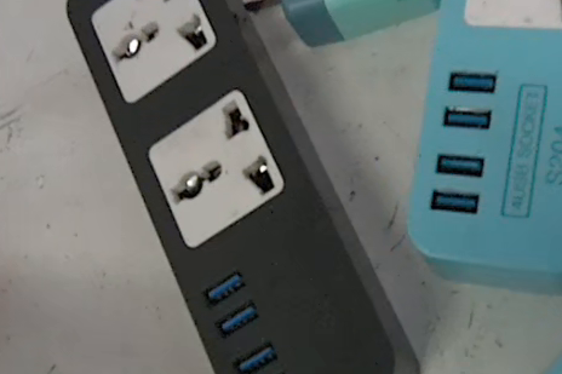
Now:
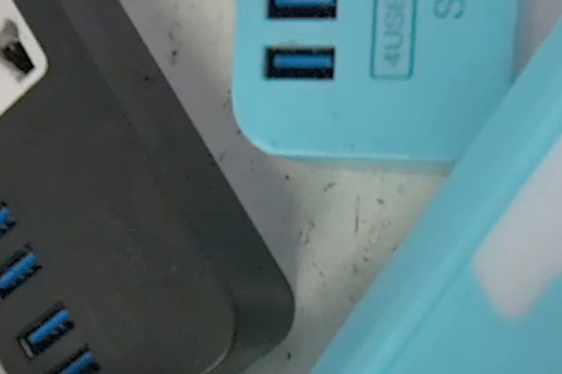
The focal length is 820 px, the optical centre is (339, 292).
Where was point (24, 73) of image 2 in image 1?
[266, 190]
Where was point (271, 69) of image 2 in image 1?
[435, 204]
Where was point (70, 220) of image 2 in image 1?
[284, 287]
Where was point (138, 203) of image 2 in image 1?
[333, 280]
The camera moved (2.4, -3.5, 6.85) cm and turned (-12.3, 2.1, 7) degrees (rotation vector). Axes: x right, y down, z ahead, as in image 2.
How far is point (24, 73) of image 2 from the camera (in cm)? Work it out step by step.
Same point in image 1: (266, 190)
Lens distortion: small, but non-square pixels can throw off triangulation
Estimated depth ≈ 15.8 cm
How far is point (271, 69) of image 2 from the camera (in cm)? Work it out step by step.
Same point in image 1: (435, 204)
Lens distortion: small, but non-square pixels can throw off triangulation
Estimated depth ≈ 14.4 cm
